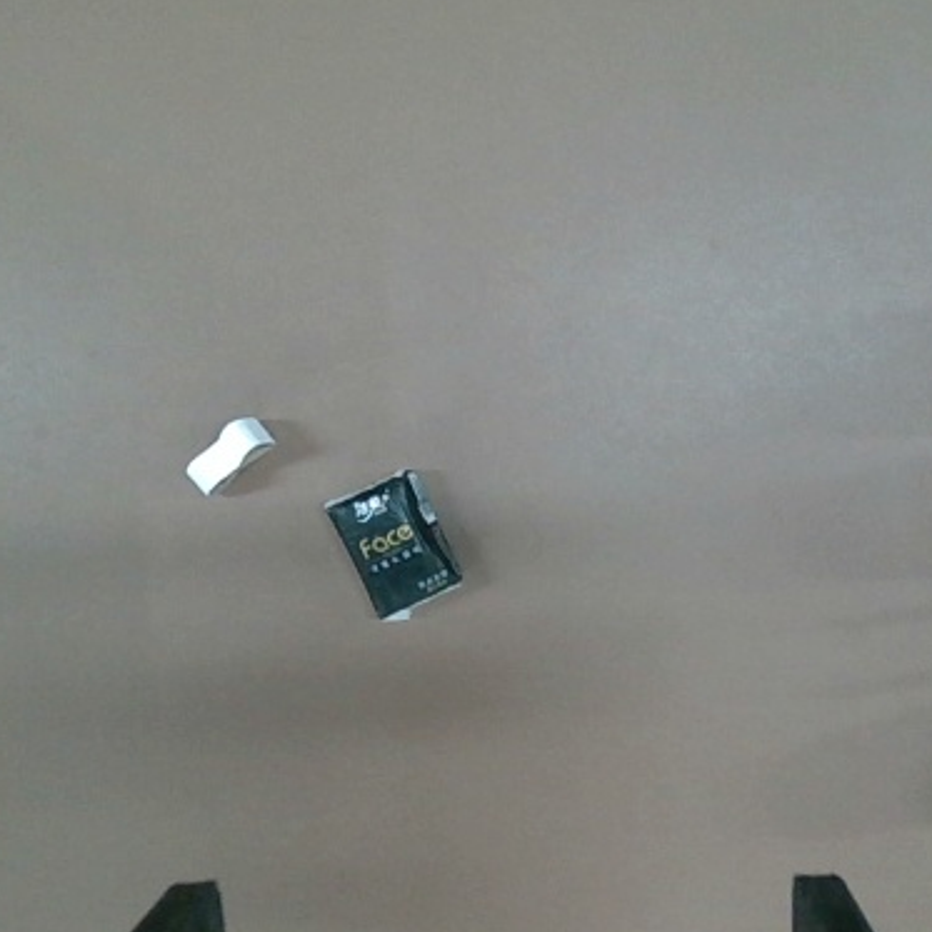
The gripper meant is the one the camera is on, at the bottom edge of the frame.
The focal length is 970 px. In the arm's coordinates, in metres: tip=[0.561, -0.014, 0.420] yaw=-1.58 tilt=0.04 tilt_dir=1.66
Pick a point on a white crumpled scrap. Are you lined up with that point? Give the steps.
White crumpled scrap: pixel (228, 453)
Where the gripper would land: (575, 559)
Gap right in the picture ≈ -0.194 m
Gap up in the picture ≈ 0.066 m
Picture right, in the arm's axes = (cos(yaw), sin(yaw)) = (cos(-1.58), sin(-1.58)) = (-0.009, -1.000)
Picture up, in the arm's axes = (-sin(yaw), cos(yaw)) = (1.000, -0.009)
Move = gap right × picture right + gap up × picture up = -0.194 × (-0.009, -1.000) + 0.066 × (1.000, -0.009) = (0.068, 0.193) m
Goal = tip + move = (0.561, -0.014) + (0.068, 0.193) = (0.629, 0.179) m
Distance to move = √(0.068² + 0.193²) = 0.205 m
Lined up (within 0.02 m)? 0.205 ≥ 0.02, so no
